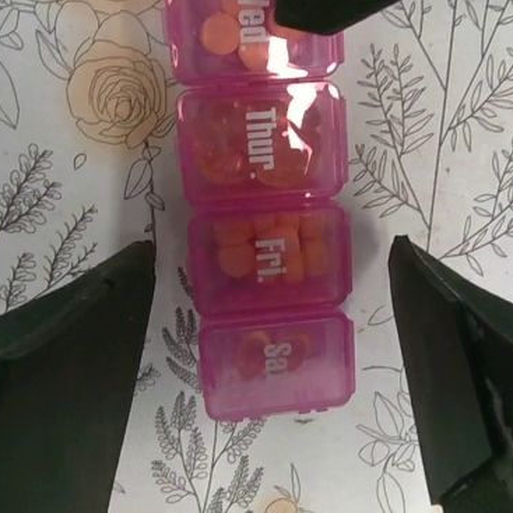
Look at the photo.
- Please estimate the real-world length of the organiser at pixel (278, 362), taking its longest visible dimension.
- 3.9 centimetres.
- From where this photo was taken, how far away is the organiser at pixel (278, 362)?
- 13.8 centimetres.
